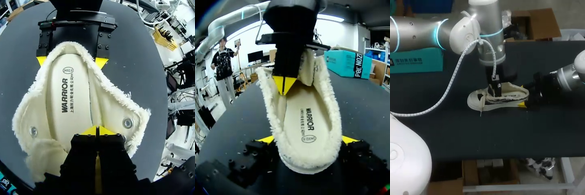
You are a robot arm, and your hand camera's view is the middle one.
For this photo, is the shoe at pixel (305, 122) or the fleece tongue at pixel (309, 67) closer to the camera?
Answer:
The shoe
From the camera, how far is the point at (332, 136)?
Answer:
About 6.6 cm
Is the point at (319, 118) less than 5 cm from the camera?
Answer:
No
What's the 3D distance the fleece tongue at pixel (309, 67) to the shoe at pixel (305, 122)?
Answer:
About 9.0 cm
